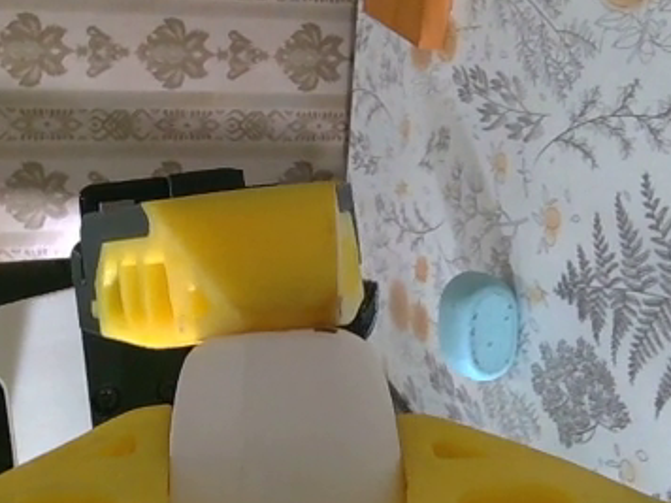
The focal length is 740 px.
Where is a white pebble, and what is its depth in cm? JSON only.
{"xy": [279, 381], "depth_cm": 8.5}
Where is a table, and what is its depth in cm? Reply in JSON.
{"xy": [653, 113], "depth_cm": 30.7}
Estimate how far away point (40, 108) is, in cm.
70.2
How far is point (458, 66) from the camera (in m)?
0.47
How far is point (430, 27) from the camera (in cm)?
48.7
